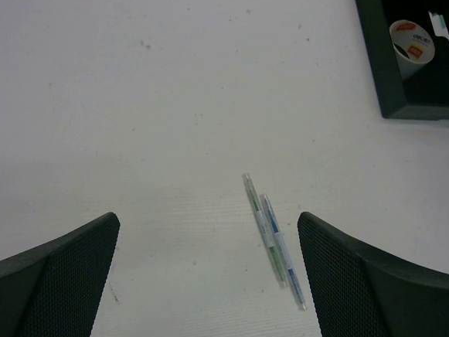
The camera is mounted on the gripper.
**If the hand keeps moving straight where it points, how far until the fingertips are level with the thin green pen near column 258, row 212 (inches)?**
6 inches

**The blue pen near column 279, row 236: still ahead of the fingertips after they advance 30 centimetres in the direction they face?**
no

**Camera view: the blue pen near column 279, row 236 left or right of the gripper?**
right

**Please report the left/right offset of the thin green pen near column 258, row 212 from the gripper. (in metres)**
0.06 metres right

